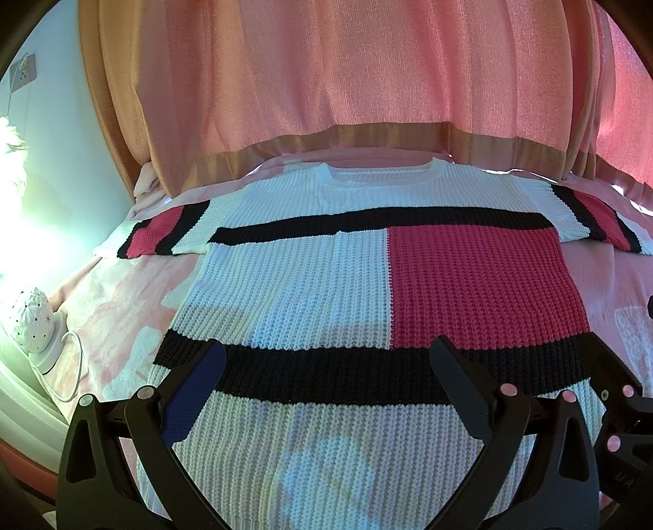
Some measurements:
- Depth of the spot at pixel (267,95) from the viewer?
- approximately 378 mm
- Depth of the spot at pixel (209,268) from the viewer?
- approximately 268 mm
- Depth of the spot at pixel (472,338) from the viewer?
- approximately 162 mm
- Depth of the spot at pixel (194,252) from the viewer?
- approximately 306 mm
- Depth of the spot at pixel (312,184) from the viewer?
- approximately 387 mm
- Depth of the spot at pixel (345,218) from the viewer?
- approximately 302 mm
